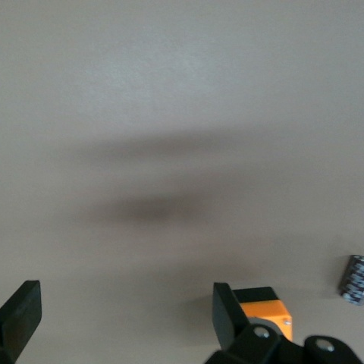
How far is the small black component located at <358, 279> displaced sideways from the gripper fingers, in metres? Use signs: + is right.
+0.296
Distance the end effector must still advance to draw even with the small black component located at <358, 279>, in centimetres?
21.7
